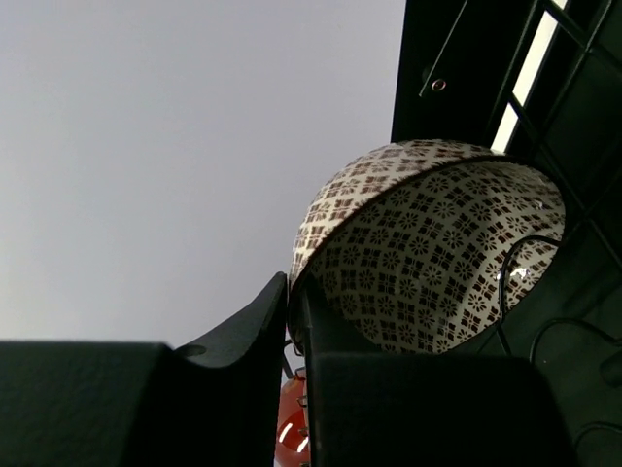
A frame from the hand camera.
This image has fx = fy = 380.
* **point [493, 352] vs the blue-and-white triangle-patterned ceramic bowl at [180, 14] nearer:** Not found.
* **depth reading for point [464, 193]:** 6.7 in.
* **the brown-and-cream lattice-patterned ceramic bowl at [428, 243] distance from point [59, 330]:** 21.3 in.
